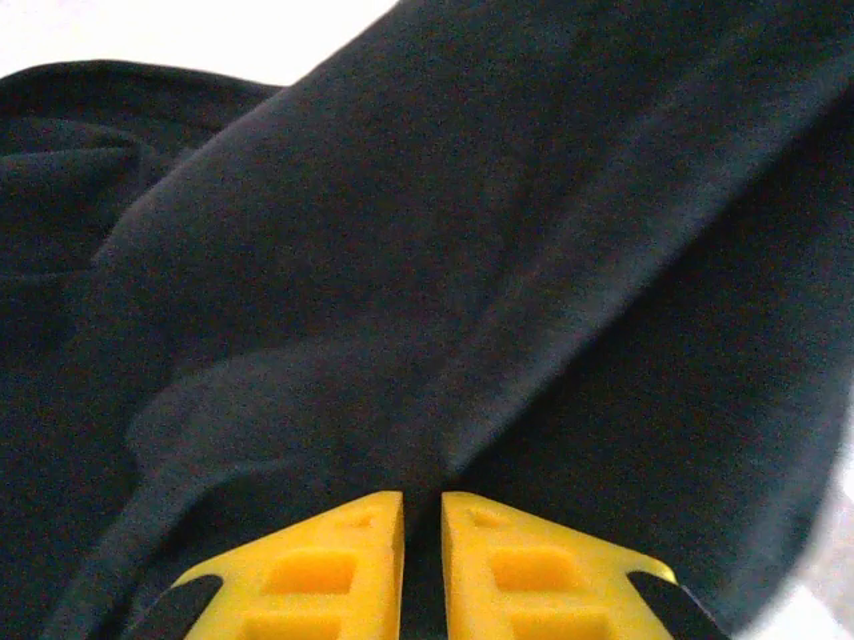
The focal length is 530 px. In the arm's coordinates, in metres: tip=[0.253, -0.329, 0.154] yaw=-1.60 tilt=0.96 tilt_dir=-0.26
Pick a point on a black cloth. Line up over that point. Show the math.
Black cloth: pixel (298, 274)
Spot straight below the gripper: (423, 519)
Gap right in the image ≈ -0.025 m
Gap up in the image ≈ 0.060 m
Image right, in the arm's axes = (cos(yaw), sin(yaw)) = (cos(-1.60), sin(-1.60)) = (-0.029, -1.000)
Image up, in the arm's axes = (-sin(yaw), cos(yaw)) = (1.000, -0.029)
Move = gap right × image right + gap up × image up = -0.025 × (-0.029, -1.000) + 0.060 × (1.000, -0.029) = (0.061, 0.023) m
Goal = tip + move = (0.253, -0.329) + (0.061, 0.023) = (0.314, -0.306) m
Distance to move = √(0.061² + 0.023²) = 0.065 m
Lined up to begin with (within 0.02 m)? 0.065 ≥ 0.02, so no
